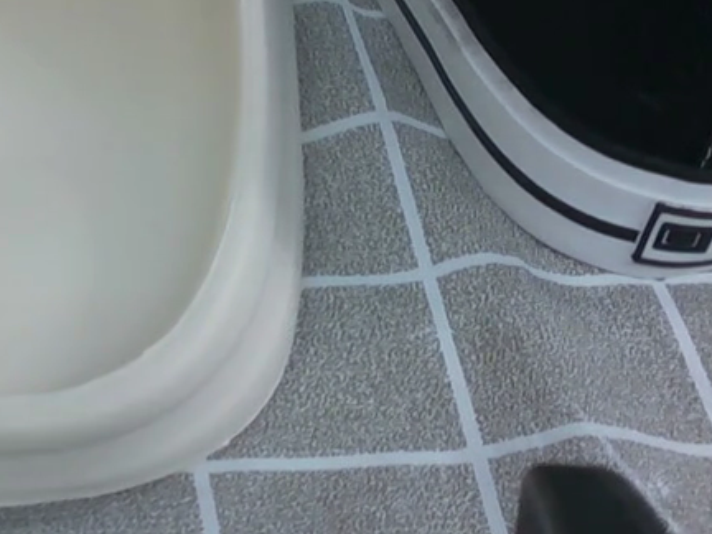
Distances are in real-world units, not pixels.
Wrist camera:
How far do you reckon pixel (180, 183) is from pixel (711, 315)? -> Best guess: 9.9 cm.
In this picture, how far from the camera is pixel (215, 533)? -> Approximately 22.8 cm.
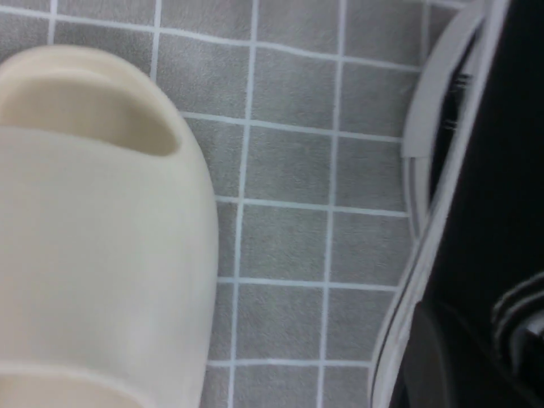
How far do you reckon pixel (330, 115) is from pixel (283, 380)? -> Best guess: 13.8 cm.
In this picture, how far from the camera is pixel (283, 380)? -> Approximately 25.6 cm.
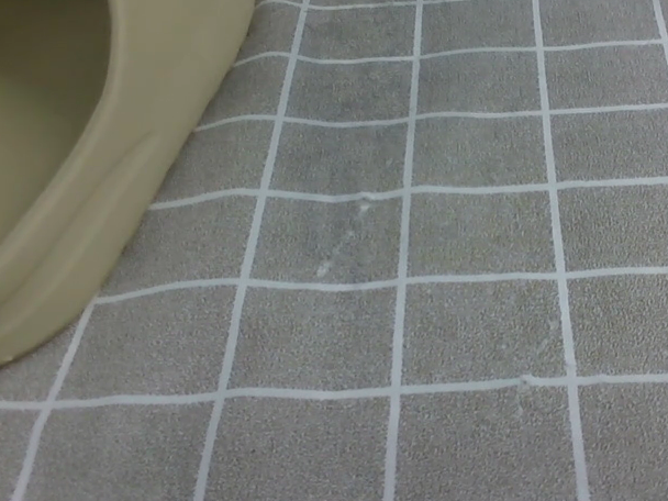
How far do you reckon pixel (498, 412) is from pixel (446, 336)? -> Best guess: 3.1 cm.
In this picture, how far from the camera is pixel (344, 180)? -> Approximately 34.5 cm.
